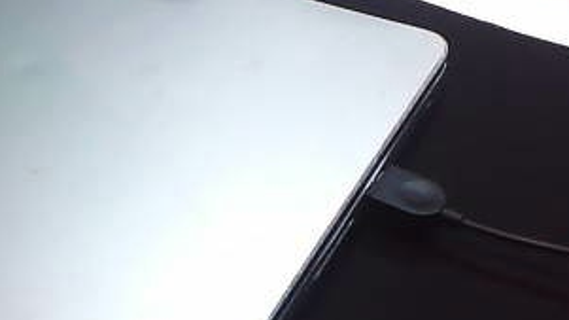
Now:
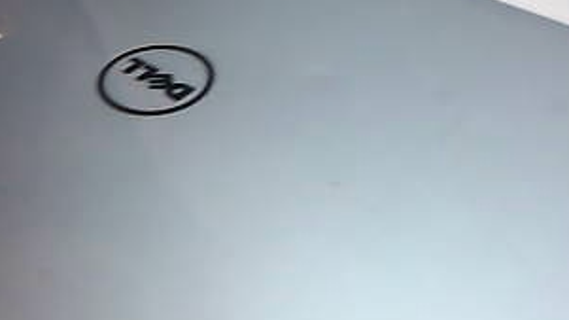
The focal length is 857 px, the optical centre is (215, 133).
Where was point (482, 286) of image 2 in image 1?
[172, 249]
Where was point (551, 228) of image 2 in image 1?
[239, 183]
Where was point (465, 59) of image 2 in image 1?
[170, 32]
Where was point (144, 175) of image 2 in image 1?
out of view
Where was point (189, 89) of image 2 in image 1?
out of view
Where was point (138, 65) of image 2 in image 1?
out of view
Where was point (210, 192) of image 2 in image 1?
out of view
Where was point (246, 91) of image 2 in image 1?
out of view
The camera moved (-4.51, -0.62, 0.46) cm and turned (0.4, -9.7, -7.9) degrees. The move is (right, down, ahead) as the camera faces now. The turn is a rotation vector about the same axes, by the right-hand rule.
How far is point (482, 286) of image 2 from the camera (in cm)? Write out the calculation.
Match in image 1: (172, 249)
Lens distortion: small
With the camera's turn undone = (172, 249) rotated by (-0.4, 9.7, 7.9) degrees = (301, 259)
Parallax in x = 301 - 482 = -181 px
Pixels from centre = 301 - 215 = 86 px
Depth = (focal length * move right - pixels from centre * move ahead) / parallax = (857 * (-4.51) - 86 * 0.46) / (-181) = (-3865.07 - 39.56) / (-181) = -3904.63 / (-181) = 21.6 cm
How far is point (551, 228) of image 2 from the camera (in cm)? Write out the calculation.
Match in image 1: (239, 183)
Lens distortion: small
With the camera's turn undone = (239, 183) rotated by (-0.4, 9.7, 7.9) degrees = (378, 203)
Parallax in x = 378 - 551 = -173 px
Pixels from centre = 378 - 215 = 163 px
Depth = (focal length * move right - pixels from centre * move ahead) / parallax = (857 * (-4.51) - 163 * 0.46) / (-173) = (-3865.07 - 74.98) / (-173) = -3940.05 / (-173) = 22.8 cm
